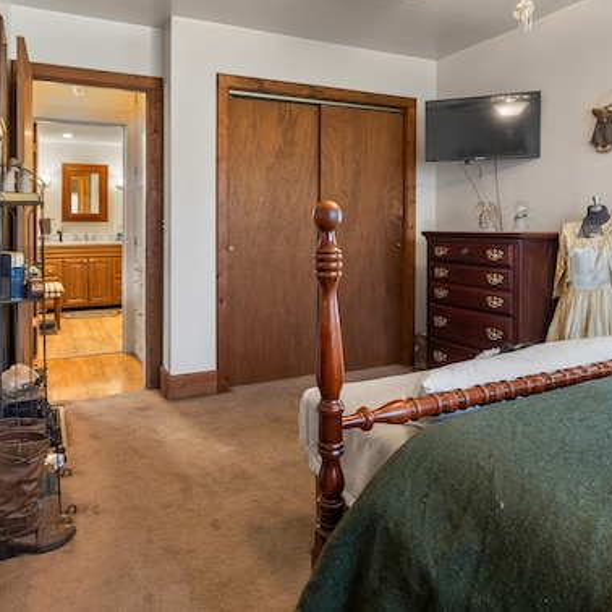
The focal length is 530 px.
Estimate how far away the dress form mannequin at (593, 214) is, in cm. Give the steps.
Endpoints: (599, 197), (580, 236)
Real size ≈ 25.3 cm
Size in pixels = √((599 - 580)² + (236 - 197)²) = 43 px
Distance = focal length · real size / size in pixels = 530 · 25.3 / 43 = 311.8 cm
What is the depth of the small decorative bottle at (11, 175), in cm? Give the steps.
Endpoints: (12, 158), (9, 192)
Real size ≈ 14.1 cm
Size in pixels = √((12 - 9)² + (192 - 158)²) = 34 px
Distance = focal length · real size / size in pixels = 530 · 14.1 / 34 = 219.8 cm
